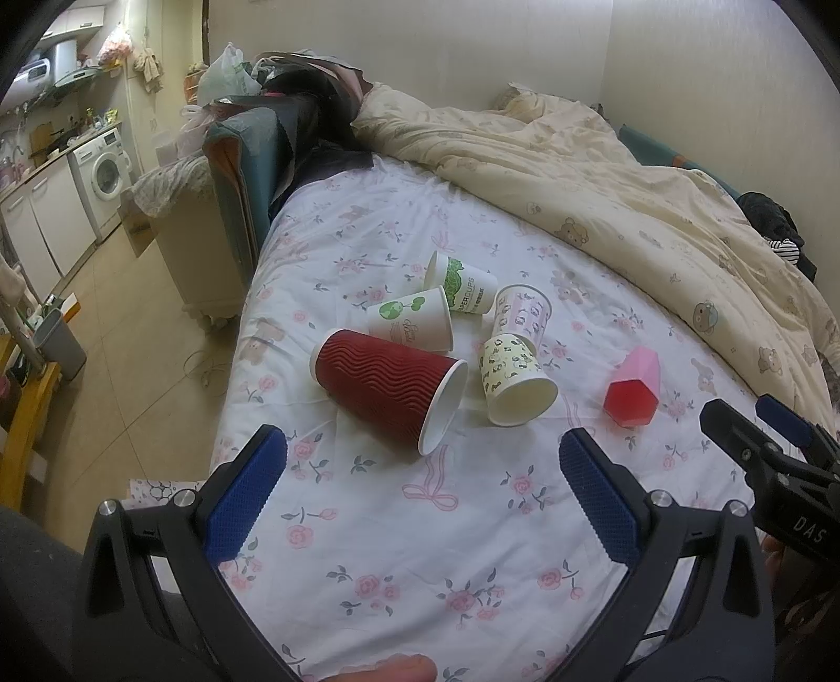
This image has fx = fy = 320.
The red ribbed paper cup near 403,389 is roughly 0.071 meters across.
End to end, the red ribbed paper cup near 403,389 spans about 0.140 meters.
The camera sees the pink-patterned cup near 523,309 at a depth of 0.338 meters.
Depth comparison of the pink plastic cup near 631,401 and the red ribbed paper cup near 403,389: the farther is the pink plastic cup.
In this image, the depth of the yellow-patterned cup near 520,392 is roughly 0.275 meters.
